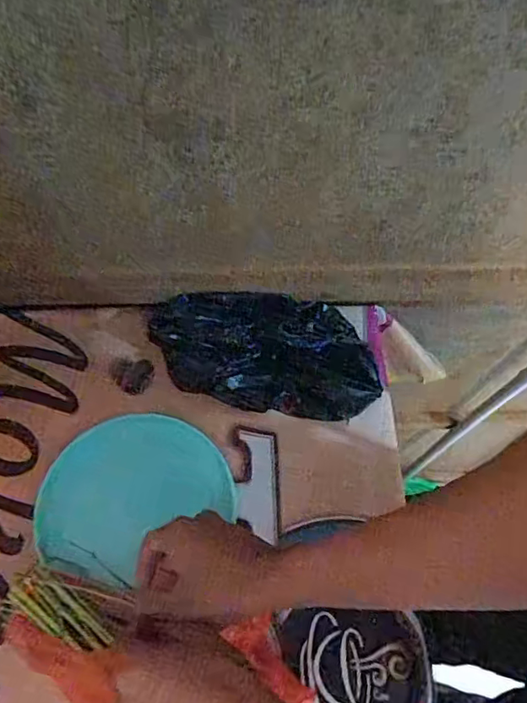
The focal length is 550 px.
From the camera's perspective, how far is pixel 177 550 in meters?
0.42

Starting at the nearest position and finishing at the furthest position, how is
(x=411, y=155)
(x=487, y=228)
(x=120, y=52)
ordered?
(x=120, y=52)
(x=411, y=155)
(x=487, y=228)

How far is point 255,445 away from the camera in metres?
0.57

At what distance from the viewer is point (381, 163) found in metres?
0.47

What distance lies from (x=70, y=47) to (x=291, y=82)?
0.16 m

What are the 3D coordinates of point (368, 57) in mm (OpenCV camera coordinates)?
(75, -209, 387)

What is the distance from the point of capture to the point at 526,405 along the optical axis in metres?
0.93

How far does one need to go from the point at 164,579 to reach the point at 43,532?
0.17m

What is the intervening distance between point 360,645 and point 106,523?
26.4 cm

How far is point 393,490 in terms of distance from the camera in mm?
548

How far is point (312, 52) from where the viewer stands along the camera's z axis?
1.275ft

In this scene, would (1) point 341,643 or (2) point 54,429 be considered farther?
(2) point 54,429

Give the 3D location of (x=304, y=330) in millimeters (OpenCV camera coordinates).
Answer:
(44, -22, 589)

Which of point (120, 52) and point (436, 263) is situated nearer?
point (120, 52)

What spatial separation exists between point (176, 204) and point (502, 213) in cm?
31.3

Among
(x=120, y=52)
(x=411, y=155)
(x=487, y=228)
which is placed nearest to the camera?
(x=120, y=52)

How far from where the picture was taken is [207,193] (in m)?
0.51

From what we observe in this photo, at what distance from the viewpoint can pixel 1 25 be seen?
0.37 meters

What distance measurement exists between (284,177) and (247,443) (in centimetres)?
26.6

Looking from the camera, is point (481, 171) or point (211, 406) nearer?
point (481, 171)

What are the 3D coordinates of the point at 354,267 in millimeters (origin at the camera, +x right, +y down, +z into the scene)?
(97, -90, 585)

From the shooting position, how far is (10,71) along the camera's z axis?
40.8 cm

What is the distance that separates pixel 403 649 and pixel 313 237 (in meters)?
0.39
